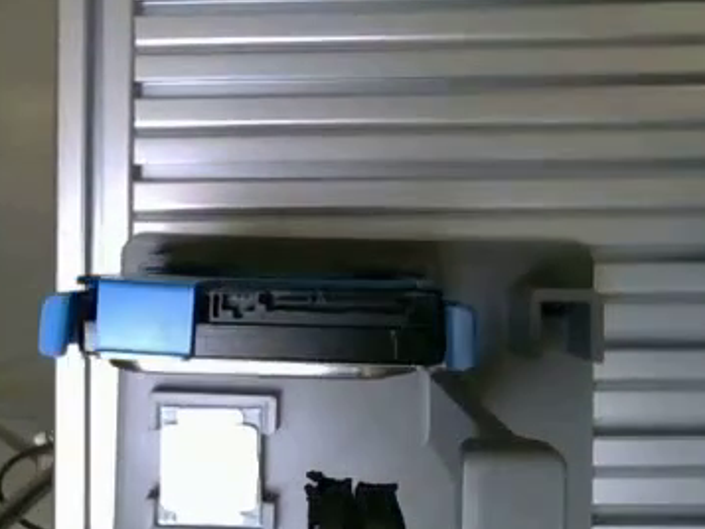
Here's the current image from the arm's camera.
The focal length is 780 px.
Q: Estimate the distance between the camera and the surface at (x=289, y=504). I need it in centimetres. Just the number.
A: 35.8
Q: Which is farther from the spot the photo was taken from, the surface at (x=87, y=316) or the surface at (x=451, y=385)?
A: surface at (x=451, y=385)
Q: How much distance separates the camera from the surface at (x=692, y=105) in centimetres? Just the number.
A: 37.1
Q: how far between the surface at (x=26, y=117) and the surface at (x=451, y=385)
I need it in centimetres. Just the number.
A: 105.2
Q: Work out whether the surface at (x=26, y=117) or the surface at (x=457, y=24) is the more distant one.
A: surface at (x=26, y=117)
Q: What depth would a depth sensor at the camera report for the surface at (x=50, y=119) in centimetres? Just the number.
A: 119.7
